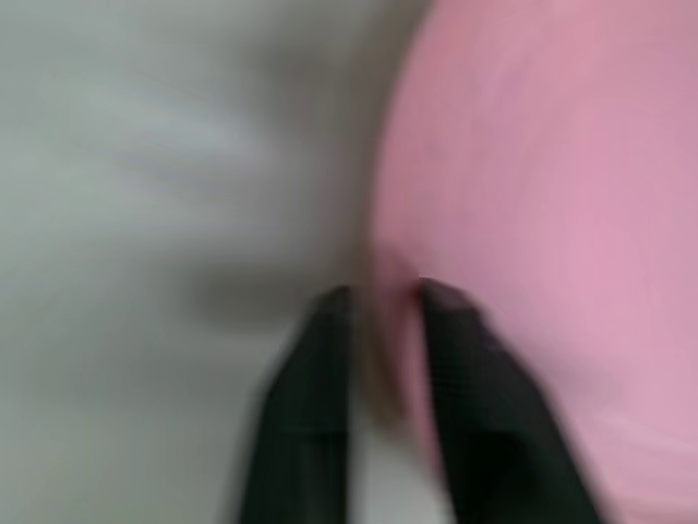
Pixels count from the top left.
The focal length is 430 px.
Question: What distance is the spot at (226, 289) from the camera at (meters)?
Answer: 0.109 meters

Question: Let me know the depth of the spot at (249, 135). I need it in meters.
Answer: 0.114 meters

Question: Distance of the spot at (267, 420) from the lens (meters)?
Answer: 0.065 meters

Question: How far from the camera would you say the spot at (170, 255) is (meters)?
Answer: 0.109 meters

